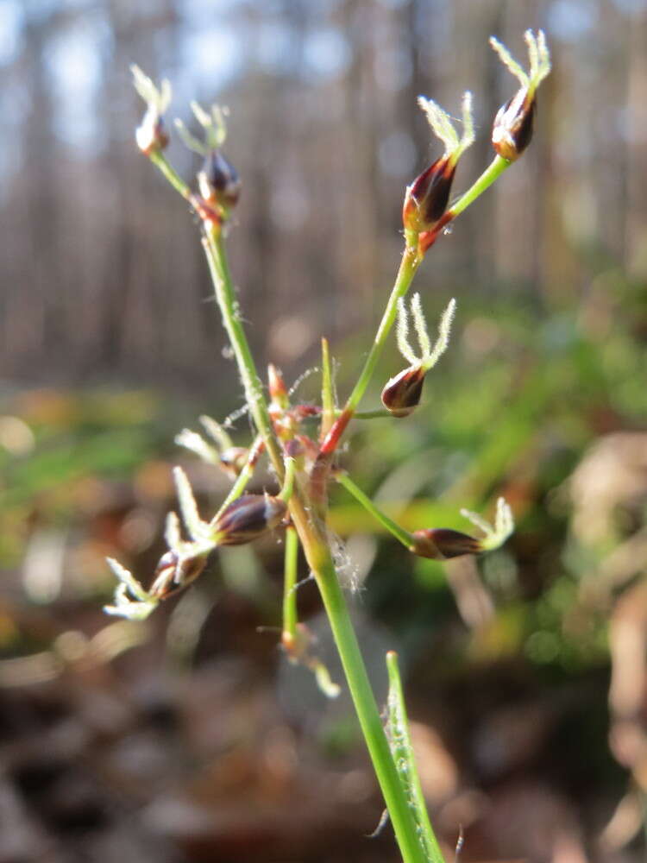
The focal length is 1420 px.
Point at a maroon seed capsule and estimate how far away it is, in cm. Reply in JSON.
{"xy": [429, 195], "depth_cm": 6.1}
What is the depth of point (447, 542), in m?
0.063
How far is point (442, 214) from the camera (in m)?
0.061
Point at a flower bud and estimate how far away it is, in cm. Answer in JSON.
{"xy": [524, 97], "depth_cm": 6.1}
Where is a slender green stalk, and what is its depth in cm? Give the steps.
Location: (407, 280)
Edges: (342, 412), (498, 155)
Span in pixels = sqrt((498 - 342)**2 + (412 - 155)**2) = 301 px
Actual span ~ 1.3 cm
Depth = focal length * actual span / span in pixels = 1420 * 1.3 / 301 = 6.1 cm
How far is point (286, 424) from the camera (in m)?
0.065
